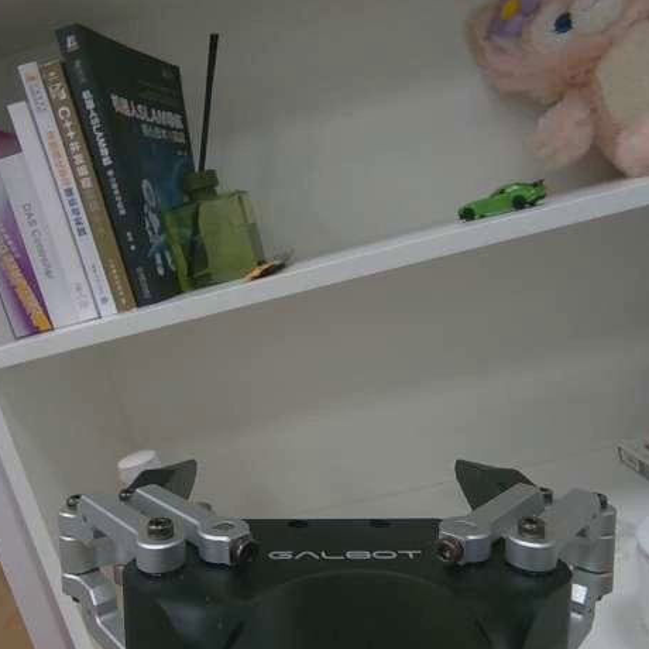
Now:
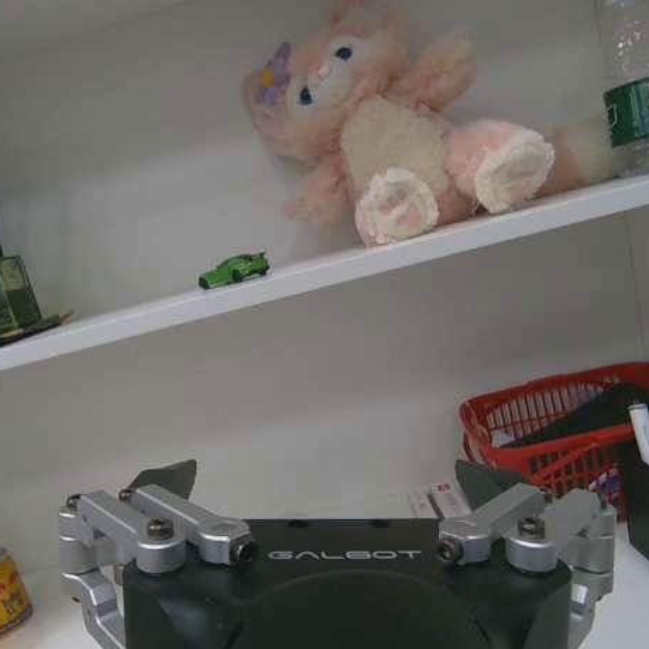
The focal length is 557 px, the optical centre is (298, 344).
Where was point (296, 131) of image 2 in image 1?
[542, 63]
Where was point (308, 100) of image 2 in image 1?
[566, 27]
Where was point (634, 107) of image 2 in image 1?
out of view
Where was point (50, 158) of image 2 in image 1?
[257, 97]
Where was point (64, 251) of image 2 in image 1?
[265, 195]
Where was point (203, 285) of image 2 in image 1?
[466, 216]
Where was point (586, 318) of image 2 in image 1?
out of view
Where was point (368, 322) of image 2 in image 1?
[580, 270]
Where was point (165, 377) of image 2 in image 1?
[362, 328]
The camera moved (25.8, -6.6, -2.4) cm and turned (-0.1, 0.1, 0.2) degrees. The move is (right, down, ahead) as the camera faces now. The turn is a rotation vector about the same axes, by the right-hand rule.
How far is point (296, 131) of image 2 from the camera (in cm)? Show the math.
Same point in image 1: (542, 63)
Lens distortion: small
Corrected for the turn = (542, 63) rotated by (0.1, -0.1, -0.2) degrees = (540, 61)
Parallax in x = 540 − 296 = 244 px
Pixels from centre = 540 − 298 = 242 px
Depth = (focal length × move right − pixels from centre × move ahead) / parallax = (557 × 25.8 − 242 × (-2.4)) / 244 = (14370.6 − (-580.8)) / 244 = 14951.4 / 244 = 61.3 cm
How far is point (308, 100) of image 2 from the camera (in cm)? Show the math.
Same point in image 1: (566, 27)
Lens distortion: small
Corrected for the turn = (566, 27) rotated by (0.1, -0.1, -0.2) degrees = (564, 25)
Parallax in x = 564 − 308 = 256 px
Pixels from centre = 564 − 298 = 266 px
Depth = (focal length × move right − pixels from centre × move ahead) / parallax = (557 × 25.8 − 266 × (-2.4)) / 256 = (14370.6 − (-638.4)) / 256 = 15009 / 256 = 58.6 cm
